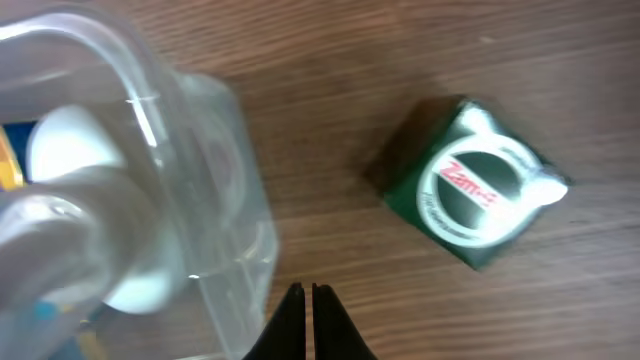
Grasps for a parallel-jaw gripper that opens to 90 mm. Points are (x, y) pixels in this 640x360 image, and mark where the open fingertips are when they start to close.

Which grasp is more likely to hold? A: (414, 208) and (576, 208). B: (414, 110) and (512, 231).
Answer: B

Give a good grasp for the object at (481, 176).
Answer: [[420, 250], [555, 156]]

